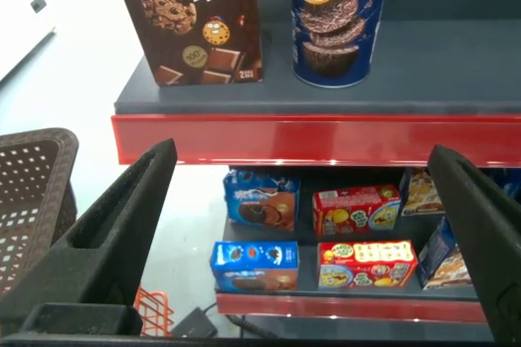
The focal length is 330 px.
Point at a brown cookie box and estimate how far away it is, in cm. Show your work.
Position in the image: (193, 58)
Opposite edges: (139, 37), (258, 32)
Size in the image = sqrt((258 - 139)^2 + (37 - 32)^2) = 119 px
Actual size: about 8.3 cm
Distance from the camera = focal length * actual size / size in the image = 330 * 8.3 / 119 = 23.0 cm
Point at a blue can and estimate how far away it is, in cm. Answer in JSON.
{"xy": [337, 14], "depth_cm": 20.4}
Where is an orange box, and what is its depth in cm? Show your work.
Position in the image: (377, 263)
Opposite edges: (319, 265), (417, 263)
Size in the image = sqrt((417 - 319)^2 + (265 - 263)^2) = 98 px
Actual size: about 14.0 cm
Distance from the camera = focal length * actual size / size in the image = 330 * 14.0 / 98 = 47.1 cm
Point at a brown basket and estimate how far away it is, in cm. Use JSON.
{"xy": [16, 201], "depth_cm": 33.0}
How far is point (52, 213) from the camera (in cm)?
24.6
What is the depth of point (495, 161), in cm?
23.7
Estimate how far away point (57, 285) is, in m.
0.069
